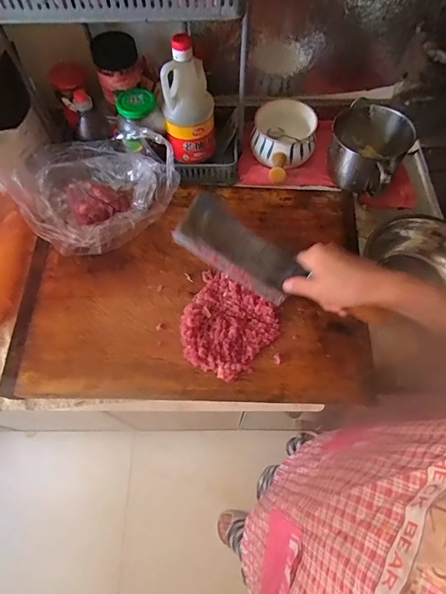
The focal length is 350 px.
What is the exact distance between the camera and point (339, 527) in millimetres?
318

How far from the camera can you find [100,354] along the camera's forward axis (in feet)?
1.664

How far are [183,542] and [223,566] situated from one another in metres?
0.145

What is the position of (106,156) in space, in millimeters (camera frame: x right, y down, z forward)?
(-200, -240, 607)

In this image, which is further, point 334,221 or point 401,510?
point 334,221

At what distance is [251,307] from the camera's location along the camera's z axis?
530 mm

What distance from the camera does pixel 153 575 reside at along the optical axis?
1.061 meters

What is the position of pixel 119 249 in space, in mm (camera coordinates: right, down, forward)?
(-173, -79, 583)

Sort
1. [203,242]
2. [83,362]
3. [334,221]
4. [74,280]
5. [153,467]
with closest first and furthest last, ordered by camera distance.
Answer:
[203,242] < [83,362] < [74,280] < [334,221] < [153,467]

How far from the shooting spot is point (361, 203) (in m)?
0.698

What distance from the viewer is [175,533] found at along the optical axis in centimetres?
111.3

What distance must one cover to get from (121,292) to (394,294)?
1.271 feet

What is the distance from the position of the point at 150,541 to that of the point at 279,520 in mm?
807

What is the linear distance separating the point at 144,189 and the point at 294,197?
26.6 centimetres

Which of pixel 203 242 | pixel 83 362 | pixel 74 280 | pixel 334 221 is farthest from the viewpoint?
pixel 334 221

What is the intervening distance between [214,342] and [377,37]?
65.4 cm

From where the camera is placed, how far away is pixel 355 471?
373 mm

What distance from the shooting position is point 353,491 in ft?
1.065

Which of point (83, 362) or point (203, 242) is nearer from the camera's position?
point (203, 242)

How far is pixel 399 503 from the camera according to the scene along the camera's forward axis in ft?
0.869

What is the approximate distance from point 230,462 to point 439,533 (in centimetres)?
106.3

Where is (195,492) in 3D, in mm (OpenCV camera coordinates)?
(-94, 668, 1162)
